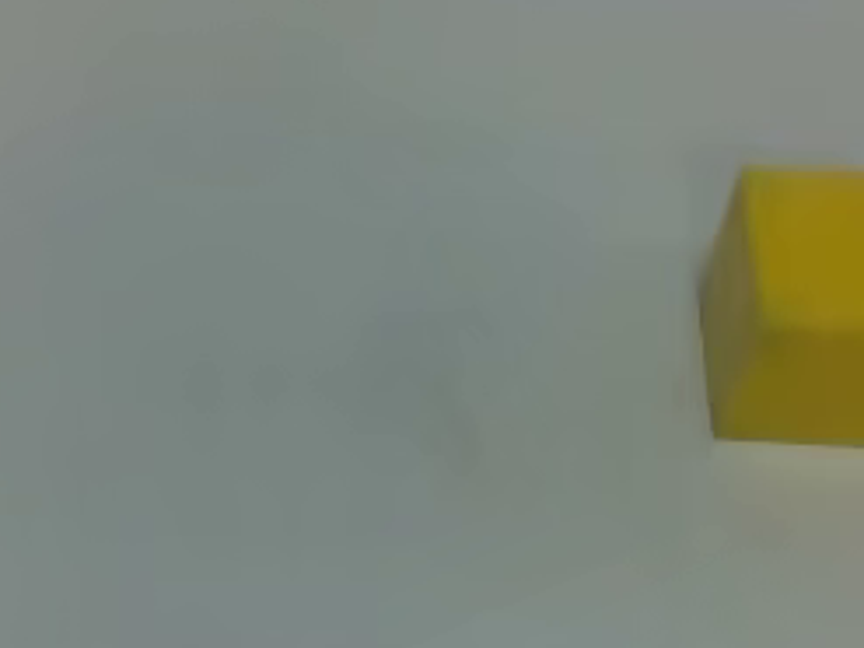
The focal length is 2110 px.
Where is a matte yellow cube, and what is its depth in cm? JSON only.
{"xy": [834, 306], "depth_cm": 39.2}
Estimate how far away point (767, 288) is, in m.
0.393
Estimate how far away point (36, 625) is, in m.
0.380
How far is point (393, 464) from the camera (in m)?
0.409
